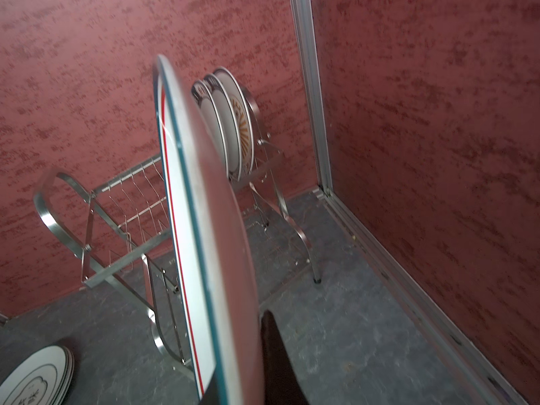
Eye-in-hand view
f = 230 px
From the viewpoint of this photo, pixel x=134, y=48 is 44.9 centimetres away.
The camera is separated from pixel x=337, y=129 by 60.8 centimetres.
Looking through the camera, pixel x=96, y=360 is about 52.5 centimetres away.
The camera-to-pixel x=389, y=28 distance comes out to 34.0 centimetres.
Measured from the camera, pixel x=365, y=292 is 50.0 centimetres away.
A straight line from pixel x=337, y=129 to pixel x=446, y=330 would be 44.8 centimetres long.
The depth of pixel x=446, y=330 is 44.3 centimetres.
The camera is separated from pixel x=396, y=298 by 48.0 centimetres.
